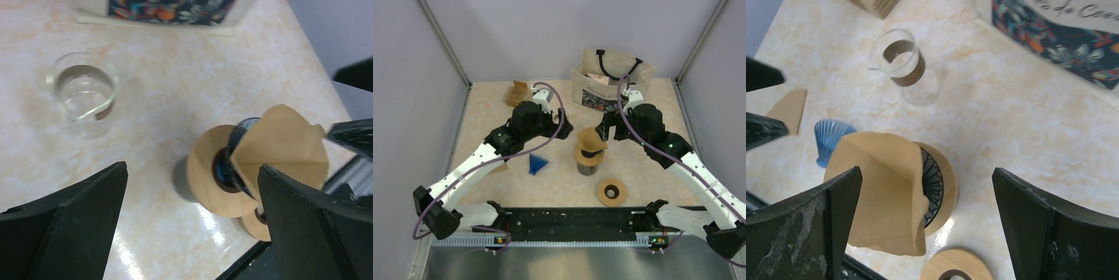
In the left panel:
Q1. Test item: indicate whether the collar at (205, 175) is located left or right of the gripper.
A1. Looks like right.

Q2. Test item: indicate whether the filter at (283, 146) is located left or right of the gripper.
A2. Looks like right.

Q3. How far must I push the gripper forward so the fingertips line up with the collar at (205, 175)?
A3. Around 6.7 cm to go.

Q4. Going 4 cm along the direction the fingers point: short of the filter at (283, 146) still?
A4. yes

